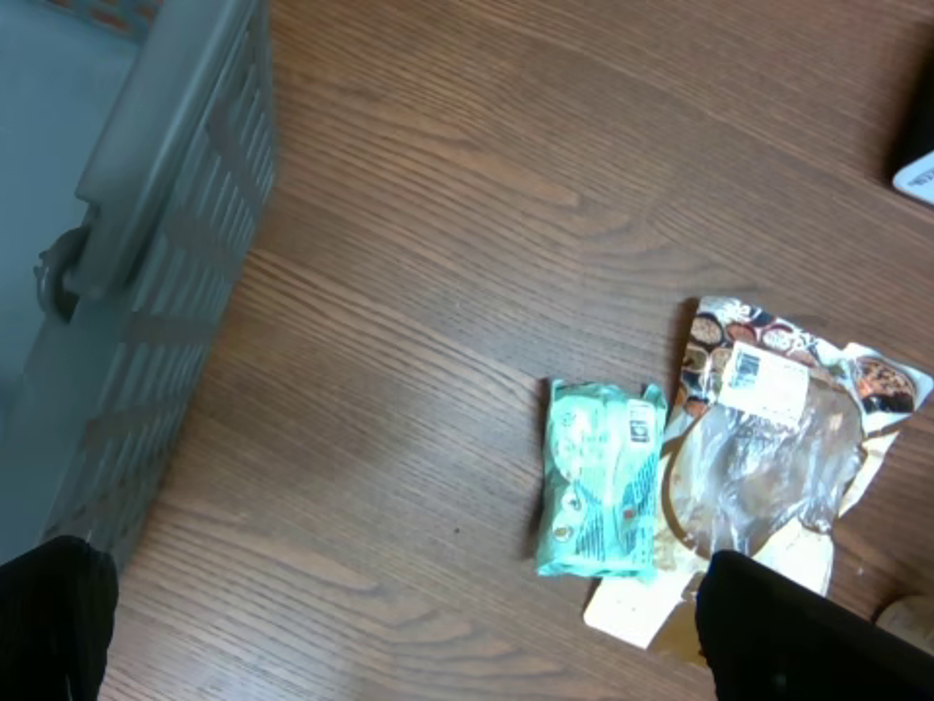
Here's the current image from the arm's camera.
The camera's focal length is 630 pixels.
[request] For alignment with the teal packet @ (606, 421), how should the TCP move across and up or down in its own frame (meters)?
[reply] The gripper should go 0.128 meters right and 0.137 meters down.
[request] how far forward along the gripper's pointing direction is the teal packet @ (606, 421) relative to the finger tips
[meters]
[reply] 0.261 meters forward.
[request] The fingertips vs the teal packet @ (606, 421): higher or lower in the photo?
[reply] The fingertips are lower in the photo.
